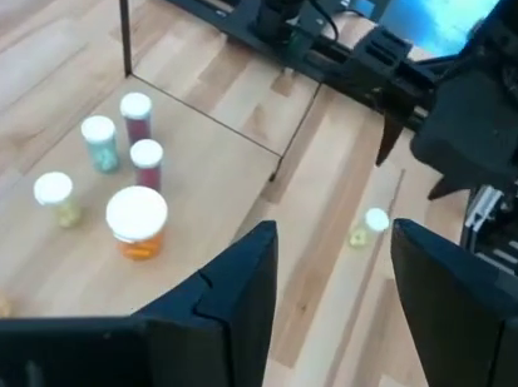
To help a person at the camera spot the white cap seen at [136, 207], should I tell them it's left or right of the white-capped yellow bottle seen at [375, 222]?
left
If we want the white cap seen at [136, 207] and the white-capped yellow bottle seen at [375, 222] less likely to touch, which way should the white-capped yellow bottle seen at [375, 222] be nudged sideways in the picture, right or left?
right
